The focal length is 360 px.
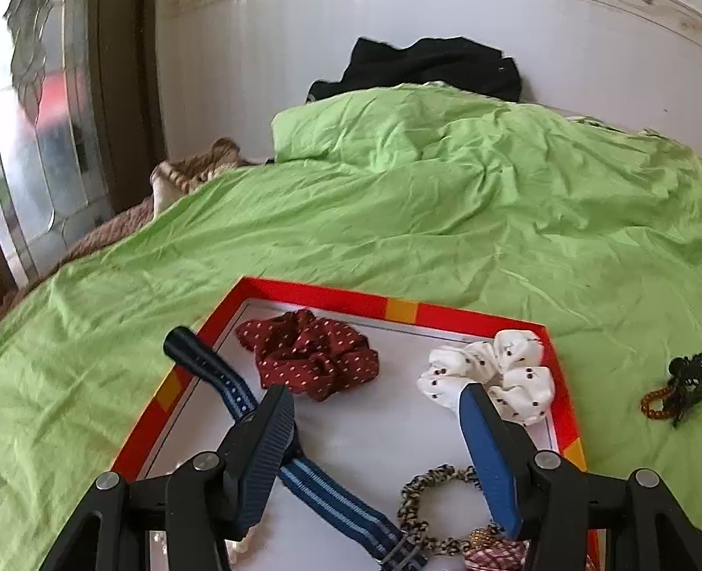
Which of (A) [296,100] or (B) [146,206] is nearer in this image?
(B) [146,206]

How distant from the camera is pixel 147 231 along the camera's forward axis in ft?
1.379

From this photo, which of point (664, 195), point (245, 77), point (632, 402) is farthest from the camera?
point (245, 77)

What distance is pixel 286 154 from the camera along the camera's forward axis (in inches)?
23.49

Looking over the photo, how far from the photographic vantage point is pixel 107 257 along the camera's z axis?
0.381 meters

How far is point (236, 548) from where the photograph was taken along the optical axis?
0.461ft

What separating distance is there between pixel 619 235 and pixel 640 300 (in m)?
0.136

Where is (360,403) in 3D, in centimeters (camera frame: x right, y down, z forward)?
(0.6, 7.9, 23.0)

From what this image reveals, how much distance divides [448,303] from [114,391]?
306 millimetres

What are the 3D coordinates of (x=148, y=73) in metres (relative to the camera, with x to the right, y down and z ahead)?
(-0.596, -0.613, 0.772)

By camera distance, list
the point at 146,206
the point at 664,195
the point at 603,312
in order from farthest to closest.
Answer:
1. the point at 146,206
2. the point at 664,195
3. the point at 603,312

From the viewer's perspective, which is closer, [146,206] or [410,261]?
[410,261]

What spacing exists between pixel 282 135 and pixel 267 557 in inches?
24.34

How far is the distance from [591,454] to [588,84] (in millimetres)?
800

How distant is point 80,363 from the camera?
23.6 centimetres

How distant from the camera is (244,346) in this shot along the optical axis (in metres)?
0.246

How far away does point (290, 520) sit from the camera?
16.1 centimetres

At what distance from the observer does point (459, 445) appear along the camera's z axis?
0.203 meters

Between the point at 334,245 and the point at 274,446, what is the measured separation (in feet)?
1.065

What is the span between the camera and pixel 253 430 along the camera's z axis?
0.091 metres

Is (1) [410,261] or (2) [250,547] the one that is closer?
(2) [250,547]

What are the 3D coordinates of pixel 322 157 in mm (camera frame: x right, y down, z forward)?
(-50, -216, 575)

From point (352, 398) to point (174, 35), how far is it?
114.6cm
